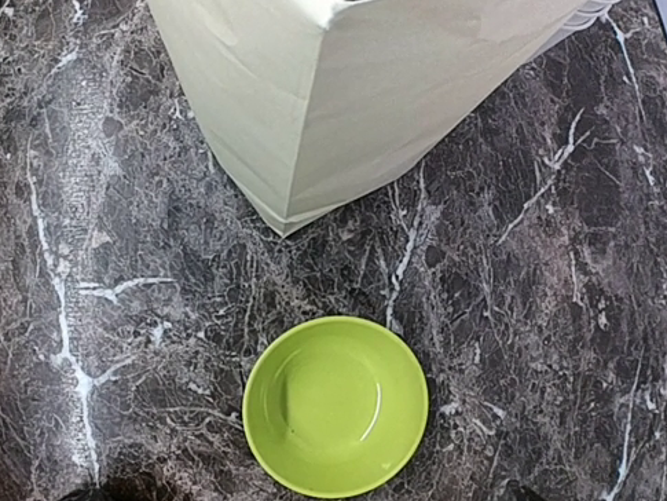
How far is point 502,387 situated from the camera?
34.1 centimetres

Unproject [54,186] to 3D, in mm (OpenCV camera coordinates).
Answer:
(-204, -50, 303)

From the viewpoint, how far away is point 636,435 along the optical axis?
0.359m

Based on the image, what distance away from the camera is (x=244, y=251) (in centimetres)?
32.1

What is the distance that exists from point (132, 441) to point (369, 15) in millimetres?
315

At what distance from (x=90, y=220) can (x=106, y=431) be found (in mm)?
151

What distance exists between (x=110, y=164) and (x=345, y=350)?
8.38 inches

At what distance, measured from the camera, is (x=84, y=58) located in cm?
31.8

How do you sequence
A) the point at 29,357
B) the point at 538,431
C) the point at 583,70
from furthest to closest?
1. the point at 583,70
2. the point at 538,431
3. the point at 29,357

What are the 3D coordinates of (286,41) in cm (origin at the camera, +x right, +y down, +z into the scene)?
(-0.8, -4.0, 8.3)

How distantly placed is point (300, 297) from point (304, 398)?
0.069m

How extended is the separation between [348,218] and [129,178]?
160 mm

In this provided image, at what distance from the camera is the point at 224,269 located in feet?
1.040

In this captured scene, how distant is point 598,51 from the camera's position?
15.93 inches

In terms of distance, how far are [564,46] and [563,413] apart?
0.340m

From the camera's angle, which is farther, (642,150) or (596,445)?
(642,150)

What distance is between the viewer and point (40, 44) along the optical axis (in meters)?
0.313

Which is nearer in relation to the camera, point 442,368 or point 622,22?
point 442,368

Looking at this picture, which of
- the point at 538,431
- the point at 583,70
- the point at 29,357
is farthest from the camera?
the point at 583,70

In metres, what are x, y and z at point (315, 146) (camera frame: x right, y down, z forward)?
(-0.005, -0.031, 0.137)

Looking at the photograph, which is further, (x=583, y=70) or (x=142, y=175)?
(x=583, y=70)

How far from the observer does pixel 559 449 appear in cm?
34.4

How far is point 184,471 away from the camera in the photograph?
29.4cm
